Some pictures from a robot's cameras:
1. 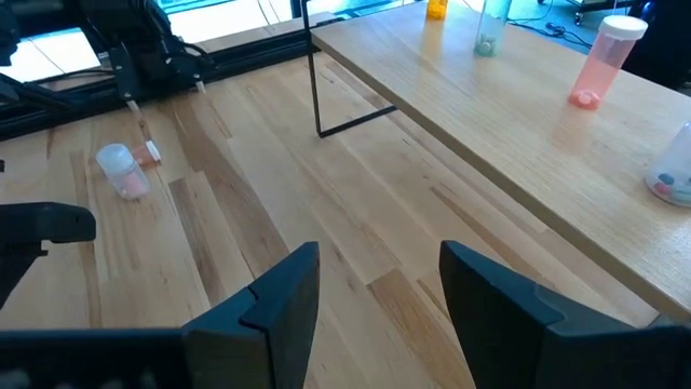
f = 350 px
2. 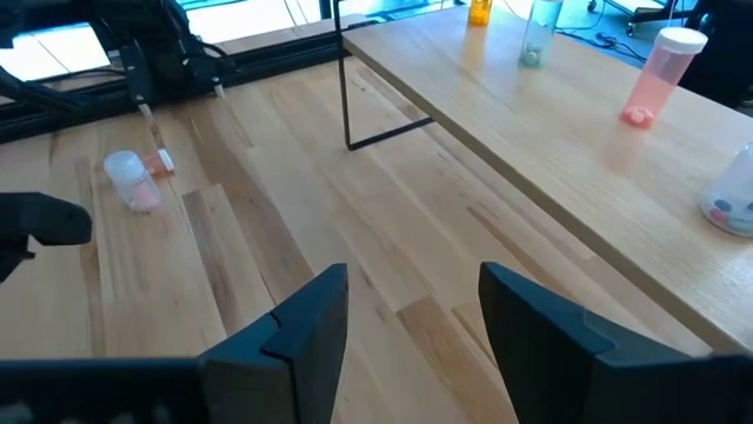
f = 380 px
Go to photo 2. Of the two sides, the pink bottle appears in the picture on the right.
